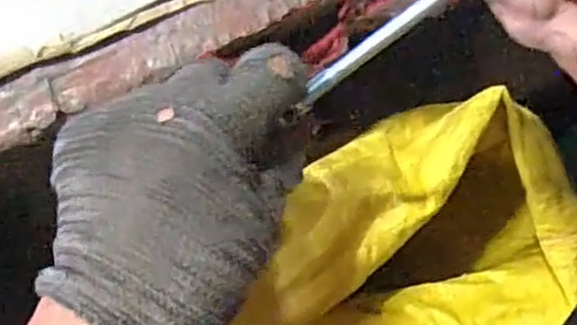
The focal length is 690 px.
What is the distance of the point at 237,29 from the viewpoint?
0.305 m

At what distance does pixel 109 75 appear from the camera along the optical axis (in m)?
0.299

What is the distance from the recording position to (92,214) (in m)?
0.242

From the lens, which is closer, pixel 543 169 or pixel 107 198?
pixel 107 198

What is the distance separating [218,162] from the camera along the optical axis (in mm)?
231

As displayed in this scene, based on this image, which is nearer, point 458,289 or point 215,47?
point 215,47

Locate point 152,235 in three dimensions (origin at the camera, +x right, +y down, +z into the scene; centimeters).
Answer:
(-4.6, 2.4, 23.0)

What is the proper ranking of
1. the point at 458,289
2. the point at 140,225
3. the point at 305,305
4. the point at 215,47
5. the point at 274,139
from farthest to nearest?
the point at 458,289, the point at 305,305, the point at 215,47, the point at 274,139, the point at 140,225

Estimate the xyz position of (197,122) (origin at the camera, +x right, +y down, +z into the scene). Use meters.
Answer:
(-0.030, -0.013, 0.227)

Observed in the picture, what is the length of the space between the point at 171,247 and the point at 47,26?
128mm

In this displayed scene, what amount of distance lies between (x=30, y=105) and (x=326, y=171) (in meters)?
0.169

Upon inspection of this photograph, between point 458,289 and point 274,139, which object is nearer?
point 274,139

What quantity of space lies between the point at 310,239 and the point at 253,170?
0.460 feet

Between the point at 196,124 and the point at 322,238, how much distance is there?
0.164m

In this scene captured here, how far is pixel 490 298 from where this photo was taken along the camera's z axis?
43.5 centimetres

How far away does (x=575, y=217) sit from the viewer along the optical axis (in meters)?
0.416

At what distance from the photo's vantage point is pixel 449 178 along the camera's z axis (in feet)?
1.268

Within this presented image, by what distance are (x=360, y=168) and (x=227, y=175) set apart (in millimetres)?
171

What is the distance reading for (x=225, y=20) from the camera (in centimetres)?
30.6

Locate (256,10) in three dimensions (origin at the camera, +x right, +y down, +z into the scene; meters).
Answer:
(-0.014, -0.069, 0.306)

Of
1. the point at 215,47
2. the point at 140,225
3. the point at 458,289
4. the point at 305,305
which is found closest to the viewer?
the point at 140,225

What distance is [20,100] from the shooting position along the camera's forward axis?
29.5cm
